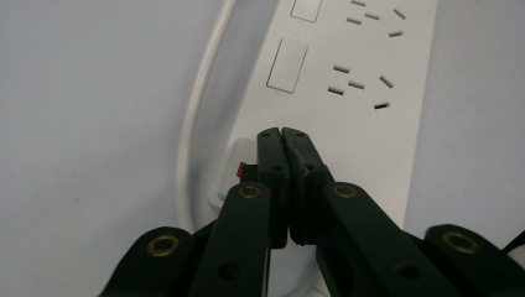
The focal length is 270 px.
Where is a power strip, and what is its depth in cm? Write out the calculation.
Position in the image: (336, 86)
Edges: (246, 92), (419, 117)
Apparent span = √((419 - 246)² + (117 - 92)²) = 175 px
Actual span ≈ 8.3 cm
Distance from the camera = focal length × actual span / apparent span = 270 × 8.3 / 175 = 12.8 cm
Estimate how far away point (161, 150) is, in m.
0.145
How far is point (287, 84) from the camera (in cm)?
13.0
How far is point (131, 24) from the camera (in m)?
0.165
